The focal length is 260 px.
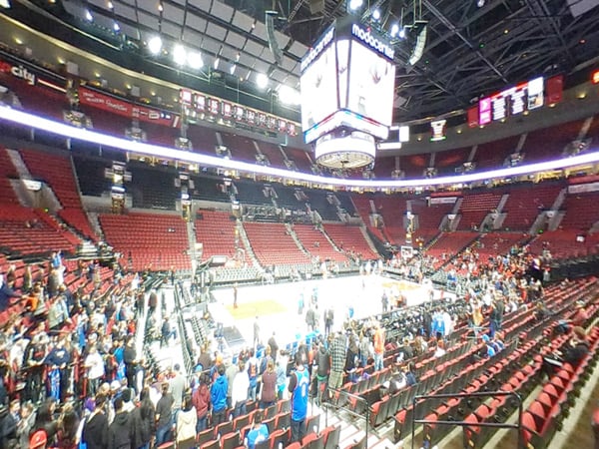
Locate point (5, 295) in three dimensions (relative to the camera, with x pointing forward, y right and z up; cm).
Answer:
(634, -727, -176)

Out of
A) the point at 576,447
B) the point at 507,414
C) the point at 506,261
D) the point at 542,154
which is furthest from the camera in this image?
the point at 542,154

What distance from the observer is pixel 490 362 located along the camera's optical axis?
635 cm

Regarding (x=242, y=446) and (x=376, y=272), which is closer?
(x=242, y=446)

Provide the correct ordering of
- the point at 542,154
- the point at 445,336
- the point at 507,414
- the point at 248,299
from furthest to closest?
the point at 542,154, the point at 248,299, the point at 445,336, the point at 507,414

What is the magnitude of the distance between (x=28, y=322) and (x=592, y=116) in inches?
1394

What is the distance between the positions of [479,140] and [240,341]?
31934 mm

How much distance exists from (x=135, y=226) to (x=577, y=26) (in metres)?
27.0

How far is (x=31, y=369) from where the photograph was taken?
4637 mm

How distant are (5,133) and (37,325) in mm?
15884

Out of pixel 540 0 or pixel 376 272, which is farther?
pixel 376 272

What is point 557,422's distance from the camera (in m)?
3.60

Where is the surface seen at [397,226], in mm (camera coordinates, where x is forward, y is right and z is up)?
(31391, 12027, -305)

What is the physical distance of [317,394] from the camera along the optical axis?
6113 mm

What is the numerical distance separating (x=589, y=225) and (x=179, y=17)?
1136 inches

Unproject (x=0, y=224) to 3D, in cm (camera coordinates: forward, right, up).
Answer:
(1029, -1199, -2)

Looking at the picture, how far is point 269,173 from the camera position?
26.2m

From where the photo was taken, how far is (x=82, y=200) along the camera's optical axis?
17094 mm

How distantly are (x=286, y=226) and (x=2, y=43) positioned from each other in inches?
854

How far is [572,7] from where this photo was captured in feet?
34.3

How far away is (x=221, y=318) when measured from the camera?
11234 mm

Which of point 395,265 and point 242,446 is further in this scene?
point 395,265

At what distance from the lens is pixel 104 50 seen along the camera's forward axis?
1655cm
